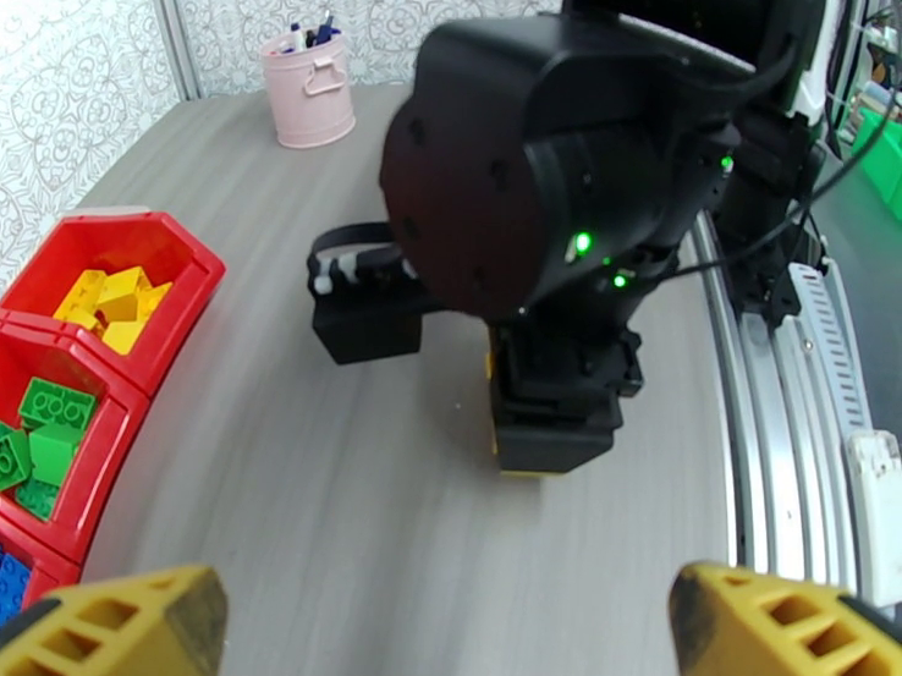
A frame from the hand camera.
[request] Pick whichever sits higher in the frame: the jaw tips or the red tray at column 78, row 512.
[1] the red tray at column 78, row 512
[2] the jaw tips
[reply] 1
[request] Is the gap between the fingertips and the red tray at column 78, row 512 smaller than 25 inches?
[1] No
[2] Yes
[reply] 2
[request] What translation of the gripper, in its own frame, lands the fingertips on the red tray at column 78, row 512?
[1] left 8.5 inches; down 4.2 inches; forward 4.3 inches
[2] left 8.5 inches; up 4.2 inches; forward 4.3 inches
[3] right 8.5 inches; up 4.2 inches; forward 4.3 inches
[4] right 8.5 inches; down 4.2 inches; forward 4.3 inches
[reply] 1
